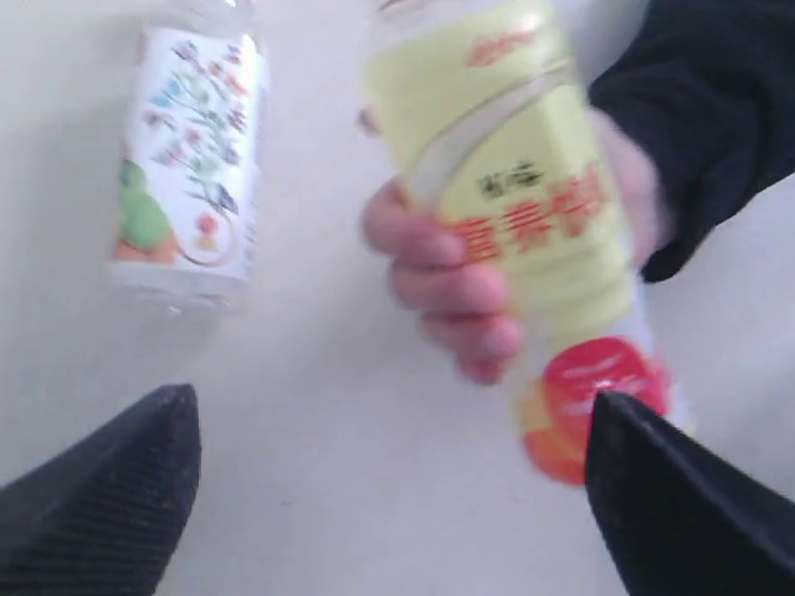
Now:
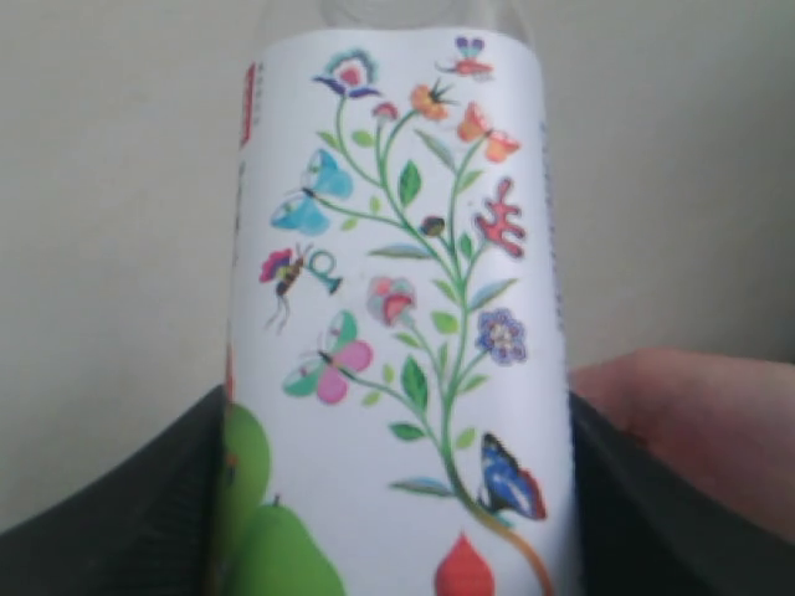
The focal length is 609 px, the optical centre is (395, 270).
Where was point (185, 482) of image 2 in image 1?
on the gripper
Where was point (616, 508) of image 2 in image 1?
on the gripper
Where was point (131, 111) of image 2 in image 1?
out of view
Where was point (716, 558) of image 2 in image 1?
on the gripper
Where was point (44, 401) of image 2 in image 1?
out of view
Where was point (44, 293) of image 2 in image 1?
out of view
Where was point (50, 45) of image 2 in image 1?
out of view
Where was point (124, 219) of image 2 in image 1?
out of view
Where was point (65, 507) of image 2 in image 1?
on the gripper
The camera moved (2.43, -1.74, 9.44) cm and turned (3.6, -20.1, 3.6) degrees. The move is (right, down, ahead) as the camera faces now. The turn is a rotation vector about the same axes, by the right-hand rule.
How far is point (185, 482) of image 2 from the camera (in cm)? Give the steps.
Same point in image 1: it moves with the camera, so can't triangulate
Estimated depth ≈ 8.6 cm
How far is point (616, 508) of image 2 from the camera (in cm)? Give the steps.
Same point in image 1: it moves with the camera, so can't triangulate
Estimated depth ≈ 8.4 cm
